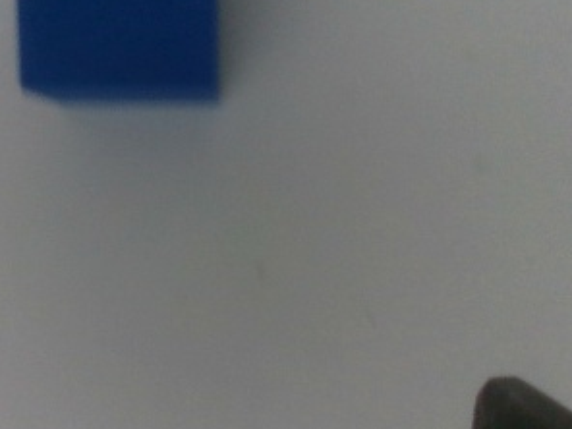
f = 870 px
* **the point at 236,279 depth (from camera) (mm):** 264
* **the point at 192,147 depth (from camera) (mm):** 263
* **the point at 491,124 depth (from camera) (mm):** 266
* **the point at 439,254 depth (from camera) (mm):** 266
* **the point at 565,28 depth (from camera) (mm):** 266
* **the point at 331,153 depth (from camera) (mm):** 264
